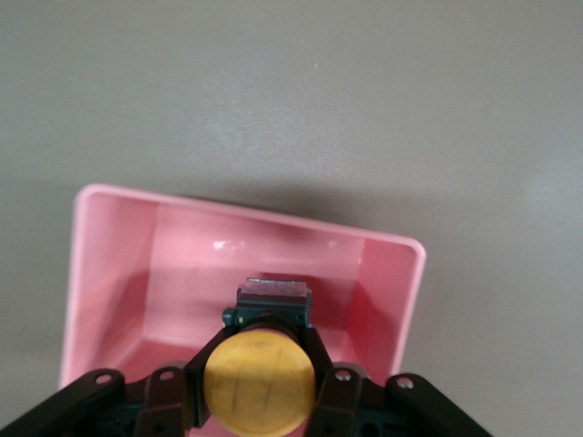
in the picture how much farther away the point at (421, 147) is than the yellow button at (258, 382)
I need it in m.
~0.094 meters
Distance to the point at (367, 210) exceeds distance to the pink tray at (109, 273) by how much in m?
~0.048 meters
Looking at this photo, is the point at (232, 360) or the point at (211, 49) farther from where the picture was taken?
The point at (211, 49)
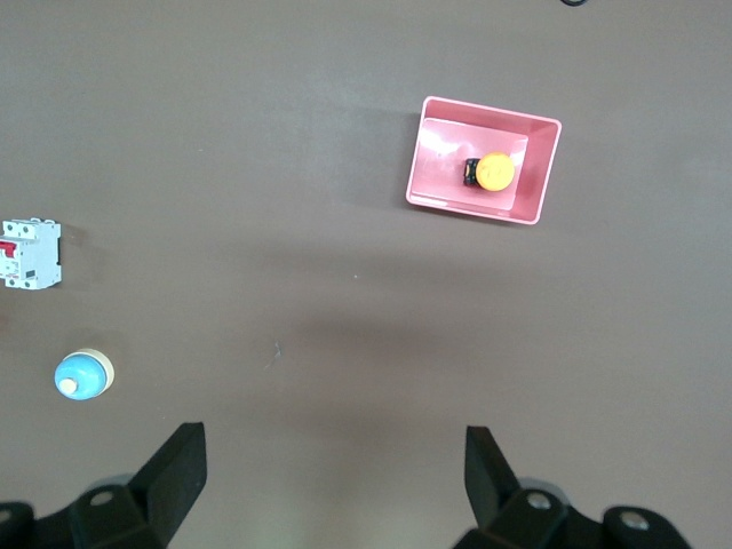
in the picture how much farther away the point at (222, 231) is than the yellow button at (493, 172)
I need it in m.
~0.092 meters
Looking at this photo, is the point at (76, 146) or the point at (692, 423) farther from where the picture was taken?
The point at (692, 423)
